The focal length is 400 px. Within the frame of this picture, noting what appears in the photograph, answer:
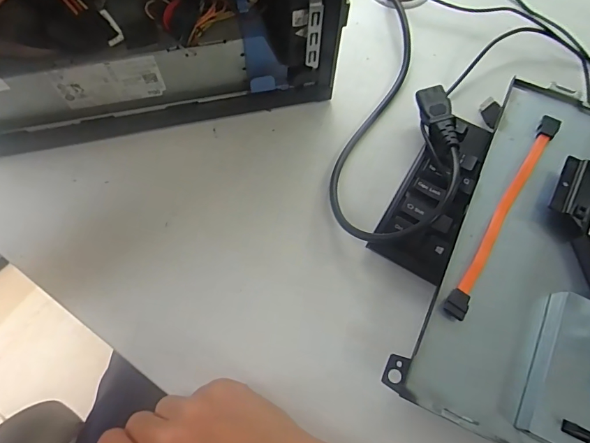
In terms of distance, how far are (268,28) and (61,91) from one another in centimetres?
16.5

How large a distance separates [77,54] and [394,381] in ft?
1.033

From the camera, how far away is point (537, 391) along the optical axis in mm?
245

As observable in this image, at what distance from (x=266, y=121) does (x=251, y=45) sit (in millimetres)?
70

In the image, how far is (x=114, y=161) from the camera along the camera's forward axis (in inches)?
13.43

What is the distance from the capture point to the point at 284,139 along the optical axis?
354 millimetres

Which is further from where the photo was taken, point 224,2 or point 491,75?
point 491,75

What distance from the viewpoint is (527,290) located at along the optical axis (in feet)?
0.944

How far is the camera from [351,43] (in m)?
0.397

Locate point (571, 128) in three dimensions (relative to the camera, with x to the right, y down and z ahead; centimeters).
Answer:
(21.4, -7.2, 31.0)

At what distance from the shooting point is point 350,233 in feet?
1.019

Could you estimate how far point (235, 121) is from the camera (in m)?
0.359

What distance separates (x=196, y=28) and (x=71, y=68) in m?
0.095

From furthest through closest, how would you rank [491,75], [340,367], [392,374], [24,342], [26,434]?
[24,342] → [26,434] → [491,75] → [340,367] → [392,374]

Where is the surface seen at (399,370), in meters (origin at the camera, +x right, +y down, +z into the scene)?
(0.067, 0.095, 0.256)

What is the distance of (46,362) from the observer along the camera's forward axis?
3.551 ft

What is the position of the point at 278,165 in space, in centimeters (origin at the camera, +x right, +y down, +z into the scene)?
(-1.4, -4.9, 34.8)

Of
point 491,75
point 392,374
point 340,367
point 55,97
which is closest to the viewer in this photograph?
point 392,374

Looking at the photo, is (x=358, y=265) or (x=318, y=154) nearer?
(x=358, y=265)

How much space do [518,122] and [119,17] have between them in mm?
317

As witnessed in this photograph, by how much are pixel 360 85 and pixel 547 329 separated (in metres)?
0.250

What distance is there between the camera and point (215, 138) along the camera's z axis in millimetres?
355

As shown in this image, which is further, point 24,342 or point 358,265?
point 24,342
